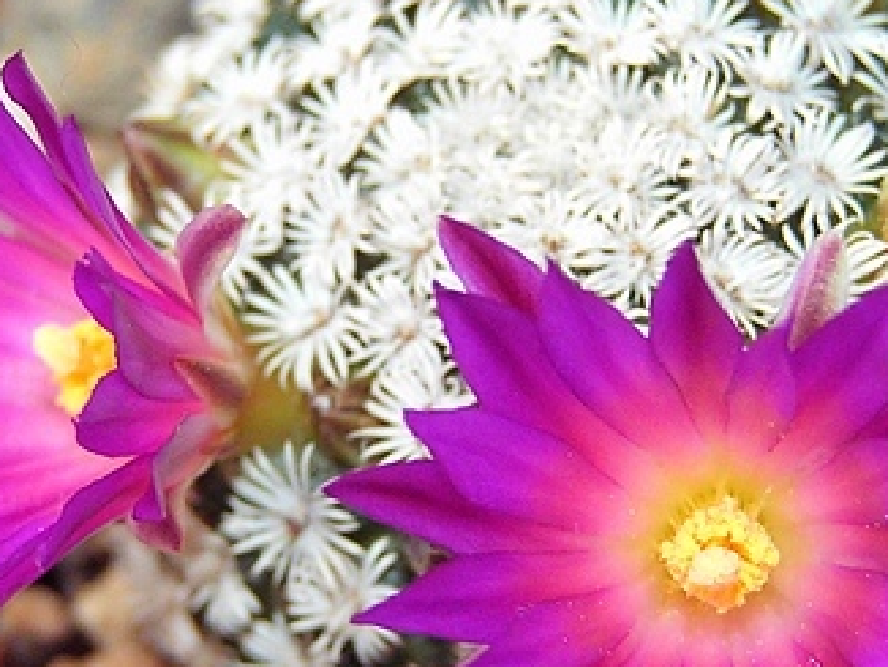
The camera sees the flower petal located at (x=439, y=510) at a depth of 10.9 cm.
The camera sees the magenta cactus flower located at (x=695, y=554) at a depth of 11.1 cm.
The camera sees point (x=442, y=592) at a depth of 10.7 cm.
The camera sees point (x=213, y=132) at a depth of 13.3 cm.
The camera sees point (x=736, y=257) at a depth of 12.0 cm.
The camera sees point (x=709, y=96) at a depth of 12.3 cm.
